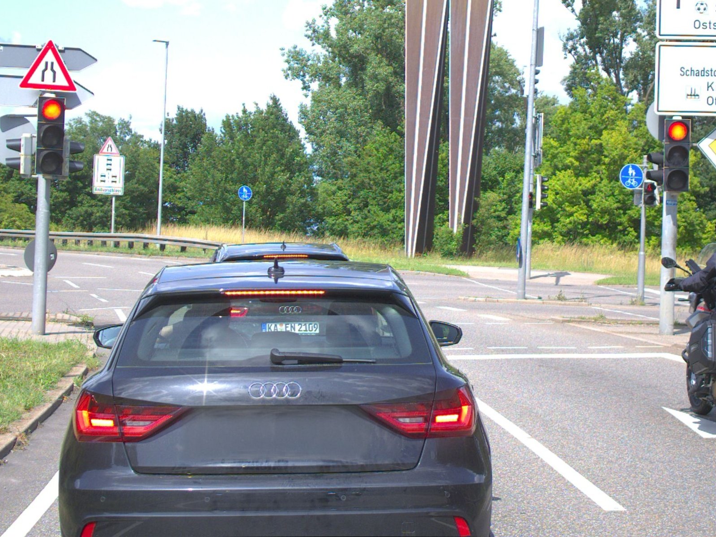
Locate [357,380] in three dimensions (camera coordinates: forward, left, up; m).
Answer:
(5.78, 0.00, -0.42)

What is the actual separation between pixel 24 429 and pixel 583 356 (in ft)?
30.1

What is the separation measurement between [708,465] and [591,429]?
197cm

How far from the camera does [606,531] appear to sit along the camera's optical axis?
26.3 ft

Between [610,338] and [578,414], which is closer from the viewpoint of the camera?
[578,414]

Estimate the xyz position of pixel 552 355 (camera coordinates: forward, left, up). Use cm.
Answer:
(1914, -243, -108)

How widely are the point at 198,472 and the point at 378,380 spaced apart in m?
0.76

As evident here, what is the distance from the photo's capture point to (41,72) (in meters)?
22.0

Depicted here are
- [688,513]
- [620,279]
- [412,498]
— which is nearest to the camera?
[412,498]

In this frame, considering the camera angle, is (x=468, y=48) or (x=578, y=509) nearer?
(x=578, y=509)

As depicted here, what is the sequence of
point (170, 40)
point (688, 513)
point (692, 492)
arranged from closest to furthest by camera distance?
1. point (688, 513)
2. point (692, 492)
3. point (170, 40)

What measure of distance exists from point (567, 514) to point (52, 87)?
15136mm

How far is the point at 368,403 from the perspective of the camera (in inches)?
228

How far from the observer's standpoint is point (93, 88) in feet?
72.1

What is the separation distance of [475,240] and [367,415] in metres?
57.4

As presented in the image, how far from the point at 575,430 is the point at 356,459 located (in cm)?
655

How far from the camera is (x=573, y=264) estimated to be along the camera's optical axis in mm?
57147

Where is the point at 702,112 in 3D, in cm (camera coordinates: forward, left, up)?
(2346, -526, 237)

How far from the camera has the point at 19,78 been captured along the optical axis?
72.6 feet

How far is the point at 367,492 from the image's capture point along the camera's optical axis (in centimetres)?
575

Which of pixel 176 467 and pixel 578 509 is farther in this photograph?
pixel 578 509

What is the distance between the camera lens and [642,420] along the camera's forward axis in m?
12.8

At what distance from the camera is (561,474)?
9.82 meters
